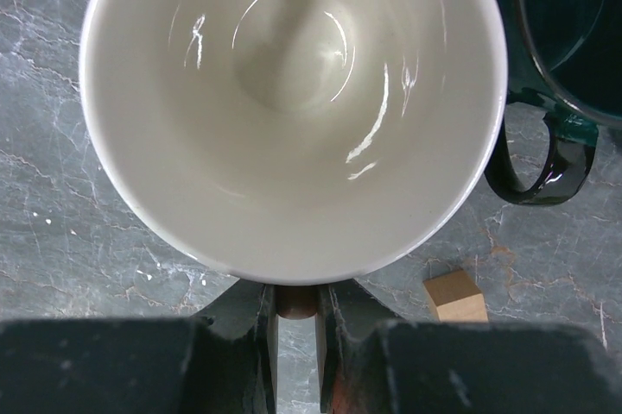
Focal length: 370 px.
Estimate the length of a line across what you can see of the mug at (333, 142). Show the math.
Real size ≈ 8.7 cm
Endpoints: (92, 142), (494, 142)
Size in pixels = 494 - 92 = 402 px
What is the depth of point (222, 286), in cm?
21.7
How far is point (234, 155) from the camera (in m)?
0.111
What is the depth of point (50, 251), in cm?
20.7
